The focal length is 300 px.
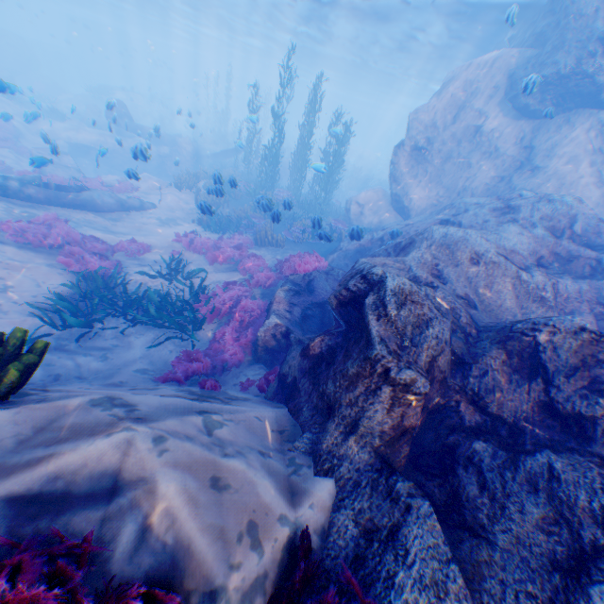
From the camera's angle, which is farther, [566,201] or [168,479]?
[566,201]

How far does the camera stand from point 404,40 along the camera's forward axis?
2327cm

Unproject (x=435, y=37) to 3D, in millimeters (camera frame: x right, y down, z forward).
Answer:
(9300, -18435, 21031)

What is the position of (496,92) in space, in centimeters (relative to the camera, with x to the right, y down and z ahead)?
(924, -996, 1432)

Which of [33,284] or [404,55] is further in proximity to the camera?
[404,55]

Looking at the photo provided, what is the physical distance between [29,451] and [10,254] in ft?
31.3

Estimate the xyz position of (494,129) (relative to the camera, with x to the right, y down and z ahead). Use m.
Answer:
(8.96, -7.99, 14.02)

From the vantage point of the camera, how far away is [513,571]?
257cm

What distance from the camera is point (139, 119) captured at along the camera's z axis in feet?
118

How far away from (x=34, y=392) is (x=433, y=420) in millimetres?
5094

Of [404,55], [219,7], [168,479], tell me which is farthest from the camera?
[219,7]

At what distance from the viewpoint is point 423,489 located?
352 cm

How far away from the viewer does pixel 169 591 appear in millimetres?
1885

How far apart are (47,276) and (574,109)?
20.4 metres

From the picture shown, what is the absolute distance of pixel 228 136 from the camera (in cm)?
4453

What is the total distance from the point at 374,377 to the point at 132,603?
9.41 ft

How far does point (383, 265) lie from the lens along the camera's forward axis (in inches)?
256

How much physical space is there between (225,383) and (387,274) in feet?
14.7

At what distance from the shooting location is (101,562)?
1.91 metres

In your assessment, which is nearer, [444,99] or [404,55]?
[444,99]

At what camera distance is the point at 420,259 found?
6.73 m

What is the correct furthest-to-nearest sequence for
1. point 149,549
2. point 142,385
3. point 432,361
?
point 142,385 > point 432,361 > point 149,549

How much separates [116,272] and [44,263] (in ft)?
6.81
